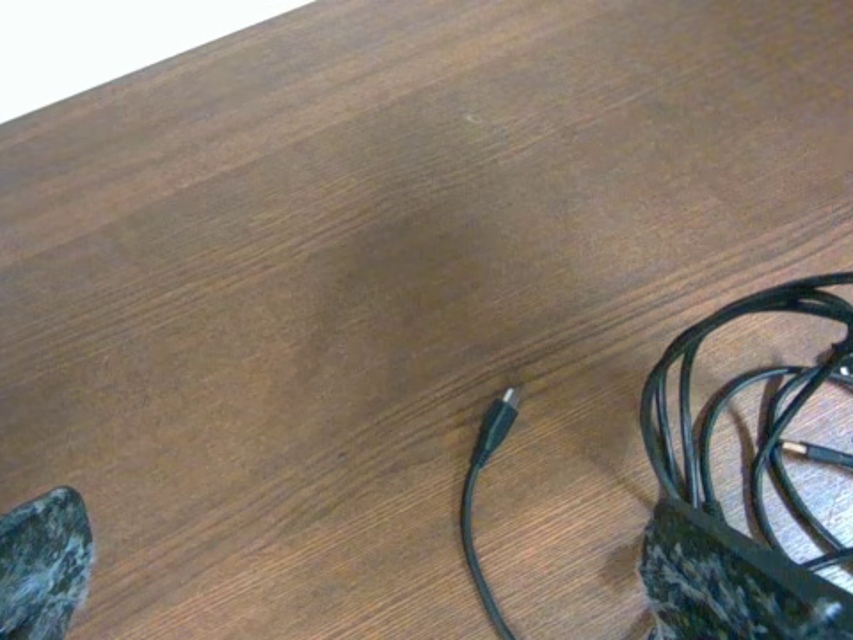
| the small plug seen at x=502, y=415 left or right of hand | Right. |
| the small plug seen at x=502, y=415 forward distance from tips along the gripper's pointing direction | 23 centimeters. |
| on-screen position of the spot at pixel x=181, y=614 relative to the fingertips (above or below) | Below. |
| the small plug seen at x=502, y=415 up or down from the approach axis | Down. |
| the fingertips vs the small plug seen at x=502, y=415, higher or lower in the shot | Lower. |
